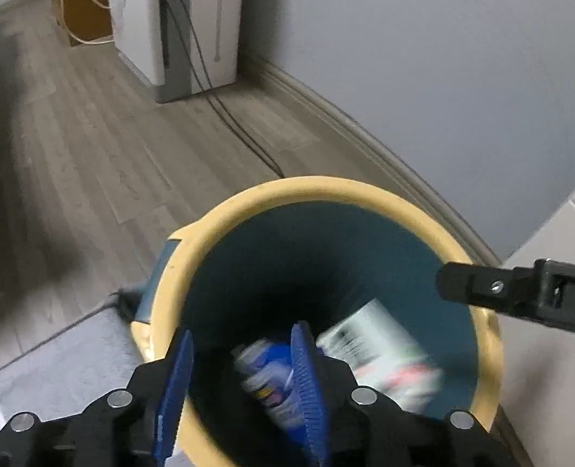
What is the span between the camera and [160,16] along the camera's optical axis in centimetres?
57.6

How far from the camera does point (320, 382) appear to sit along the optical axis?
8.4 centimetres

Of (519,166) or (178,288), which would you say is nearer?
(178,288)

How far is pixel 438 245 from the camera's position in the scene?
10.68 inches

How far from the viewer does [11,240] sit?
0.462 metres

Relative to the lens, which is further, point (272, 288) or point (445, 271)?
point (272, 288)

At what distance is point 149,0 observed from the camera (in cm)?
54.1

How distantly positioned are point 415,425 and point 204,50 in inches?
33.30

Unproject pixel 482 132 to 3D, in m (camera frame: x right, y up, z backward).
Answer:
(0.328, 0.169, -0.471)

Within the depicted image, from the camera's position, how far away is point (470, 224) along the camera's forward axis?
566 millimetres

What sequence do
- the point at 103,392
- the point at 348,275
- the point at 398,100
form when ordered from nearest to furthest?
the point at 103,392 → the point at 348,275 → the point at 398,100

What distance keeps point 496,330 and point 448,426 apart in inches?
8.21

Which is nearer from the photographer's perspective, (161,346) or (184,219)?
(161,346)

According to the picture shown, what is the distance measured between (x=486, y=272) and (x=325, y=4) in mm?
661

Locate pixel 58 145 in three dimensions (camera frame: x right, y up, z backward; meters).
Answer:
(-0.518, 0.215, -0.623)

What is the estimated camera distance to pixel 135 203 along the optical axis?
0.563 meters

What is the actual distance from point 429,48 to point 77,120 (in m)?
0.791

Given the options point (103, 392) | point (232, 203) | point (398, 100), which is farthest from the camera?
point (398, 100)

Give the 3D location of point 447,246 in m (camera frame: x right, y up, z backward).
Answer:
(0.140, -0.009, -0.267)

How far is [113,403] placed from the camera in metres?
0.066

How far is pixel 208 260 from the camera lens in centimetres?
23.1

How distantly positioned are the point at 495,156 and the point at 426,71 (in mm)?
183

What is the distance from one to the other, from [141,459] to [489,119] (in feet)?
1.918
